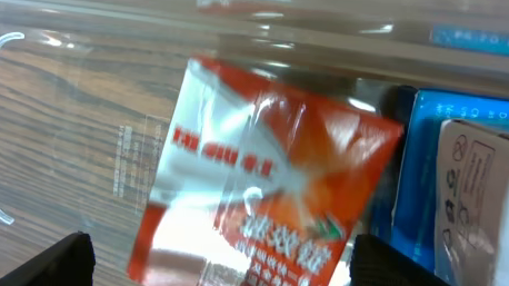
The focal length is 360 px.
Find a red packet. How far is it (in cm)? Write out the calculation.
Position in the image: (276, 157)
Opposite edges: (158, 168), (348, 234)
Apparent span = √((348 - 158)² + (234 - 168)²) = 201 px
Physical span ≈ 6.4 cm
Distance from the camera = focal length × physical span / apparent span = 360 × 6.4 / 201 = 11.5 cm
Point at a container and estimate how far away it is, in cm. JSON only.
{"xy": [33, 36], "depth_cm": 17.6}
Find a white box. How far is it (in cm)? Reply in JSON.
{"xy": [505, 219], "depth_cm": 6.7}
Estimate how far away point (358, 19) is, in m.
0.137
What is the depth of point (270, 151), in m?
0.112
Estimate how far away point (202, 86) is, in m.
0.117
